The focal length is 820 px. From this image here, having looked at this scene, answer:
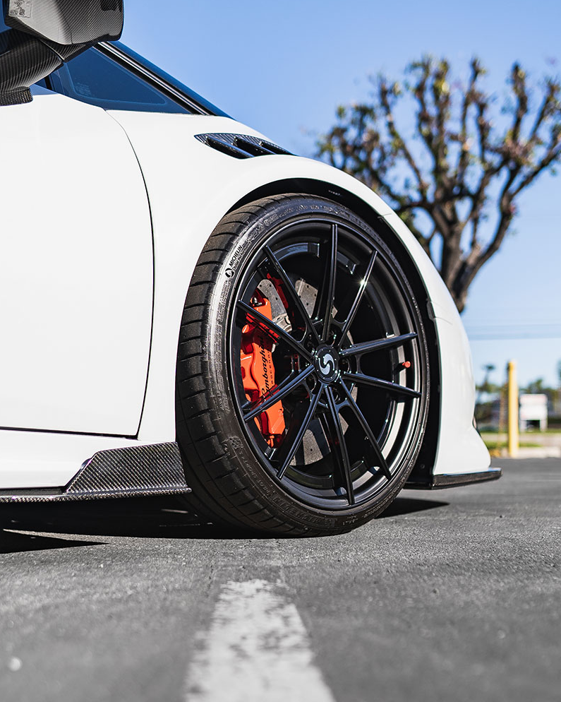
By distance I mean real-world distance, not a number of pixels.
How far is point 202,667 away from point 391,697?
0.26m

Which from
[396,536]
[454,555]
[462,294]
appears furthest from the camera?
[462,294]

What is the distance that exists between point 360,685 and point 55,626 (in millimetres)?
529

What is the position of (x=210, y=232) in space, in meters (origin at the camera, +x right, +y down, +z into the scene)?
(-0.18, -0.30, 2.11)

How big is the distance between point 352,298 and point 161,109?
780 mm

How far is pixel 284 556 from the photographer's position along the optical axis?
1.89 metres

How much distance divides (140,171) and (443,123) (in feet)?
56.5

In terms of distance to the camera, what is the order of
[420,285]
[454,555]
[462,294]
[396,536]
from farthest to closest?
[462,294] > [420,285] > [396,536] > [454,555]

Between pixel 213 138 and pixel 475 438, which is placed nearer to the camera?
pixel 213 138

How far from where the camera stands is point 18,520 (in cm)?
277

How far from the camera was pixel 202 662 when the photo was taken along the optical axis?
110cm

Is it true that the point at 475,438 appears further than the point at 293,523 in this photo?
Yes

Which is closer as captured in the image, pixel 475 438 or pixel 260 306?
pixel 260 306

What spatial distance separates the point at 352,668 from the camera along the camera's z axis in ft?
3.48

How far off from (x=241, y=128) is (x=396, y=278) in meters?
0.67

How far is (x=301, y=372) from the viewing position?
2218mm

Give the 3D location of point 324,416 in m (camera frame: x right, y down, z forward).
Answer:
(0.12, 0.18, 2.28)

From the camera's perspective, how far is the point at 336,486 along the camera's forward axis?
2.32 meters

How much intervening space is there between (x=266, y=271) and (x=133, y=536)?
0.81 meters

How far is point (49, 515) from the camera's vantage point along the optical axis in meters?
2.87

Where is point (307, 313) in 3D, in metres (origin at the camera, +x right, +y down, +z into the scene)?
(0.07, -0.10, 2.25)

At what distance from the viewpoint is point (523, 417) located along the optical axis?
1530 inches

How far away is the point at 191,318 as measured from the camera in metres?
2.04
